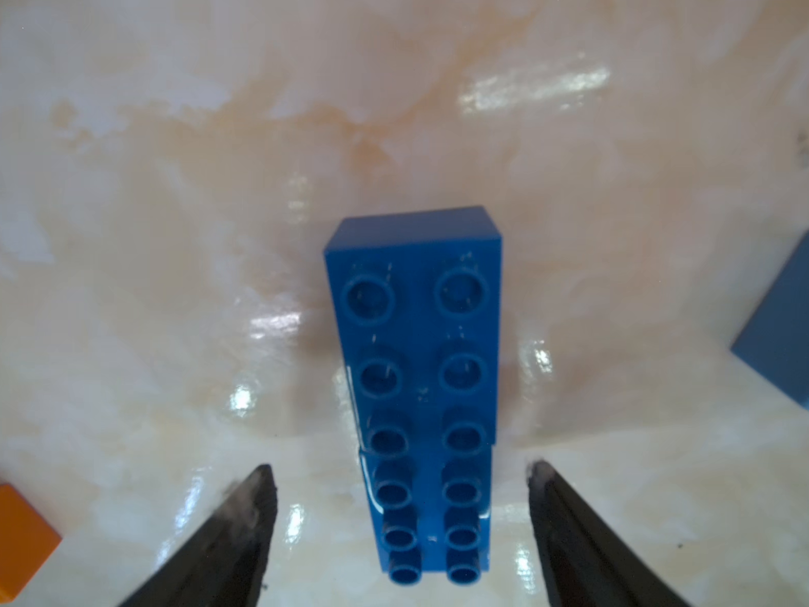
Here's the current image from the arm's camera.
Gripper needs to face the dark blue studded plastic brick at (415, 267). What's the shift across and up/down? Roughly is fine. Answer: right by 0 cm / up by 6 cm
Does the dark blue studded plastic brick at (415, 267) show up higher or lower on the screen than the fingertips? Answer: higher
